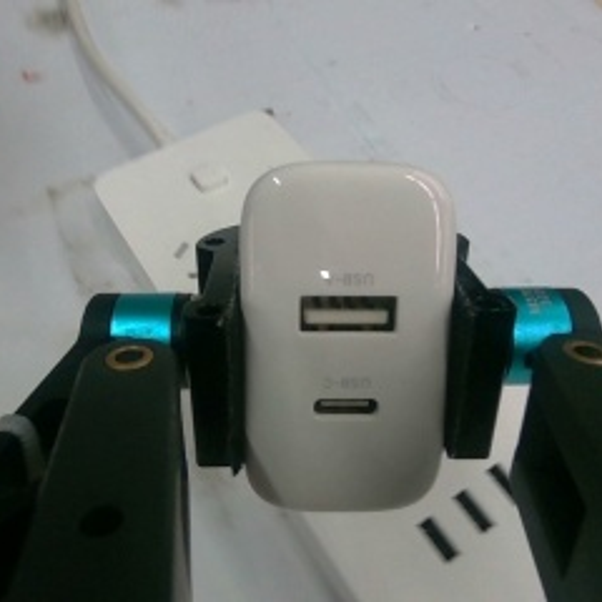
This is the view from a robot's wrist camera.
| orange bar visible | no |
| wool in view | no |
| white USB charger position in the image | (342, 332) |
